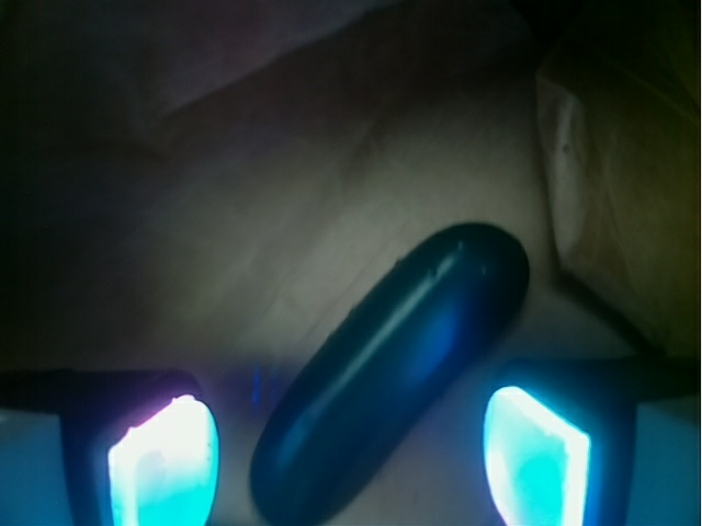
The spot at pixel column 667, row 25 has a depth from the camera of 70 mm.
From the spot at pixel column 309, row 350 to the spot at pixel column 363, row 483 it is 34 mm.
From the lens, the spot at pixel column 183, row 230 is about 93 mm away.
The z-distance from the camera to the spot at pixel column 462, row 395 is 83 mm.
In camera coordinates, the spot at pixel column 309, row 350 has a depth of 92 mm.
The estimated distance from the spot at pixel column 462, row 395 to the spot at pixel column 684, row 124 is 85 mm.
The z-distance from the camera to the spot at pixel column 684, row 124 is 77 mm.
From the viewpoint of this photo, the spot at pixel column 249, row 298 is 94 mm away.
